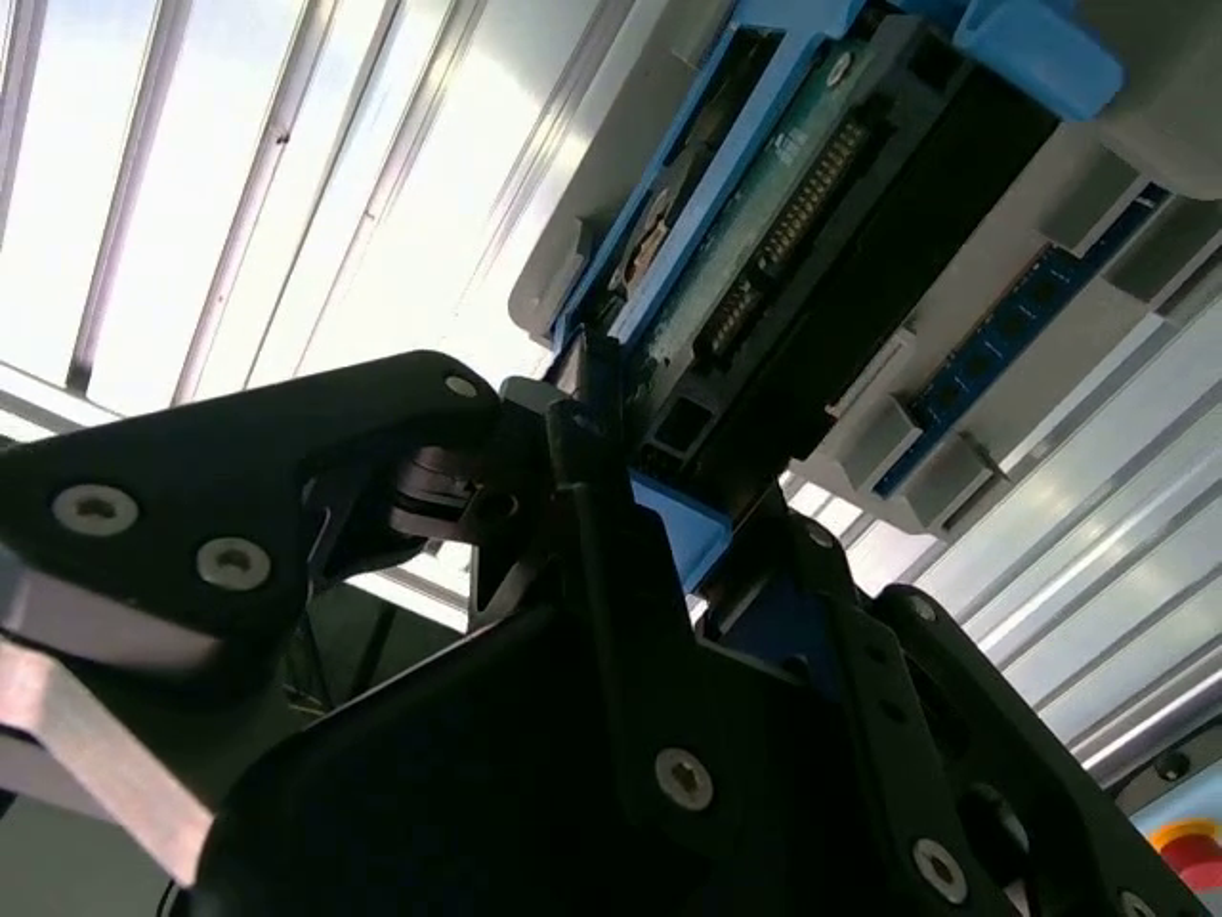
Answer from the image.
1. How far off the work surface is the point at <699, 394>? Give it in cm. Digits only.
17.0
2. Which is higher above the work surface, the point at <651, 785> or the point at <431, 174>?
point at <651, 785>
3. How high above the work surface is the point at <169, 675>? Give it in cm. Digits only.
23.1
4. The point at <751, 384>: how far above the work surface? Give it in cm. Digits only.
17.2
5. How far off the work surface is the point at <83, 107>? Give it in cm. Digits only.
0.0
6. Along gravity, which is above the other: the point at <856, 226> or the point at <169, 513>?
point at <169, 513>
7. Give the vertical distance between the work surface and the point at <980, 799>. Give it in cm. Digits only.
21.6
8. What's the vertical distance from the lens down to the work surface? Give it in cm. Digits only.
27.6
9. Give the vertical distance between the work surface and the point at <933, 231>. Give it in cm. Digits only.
17.3
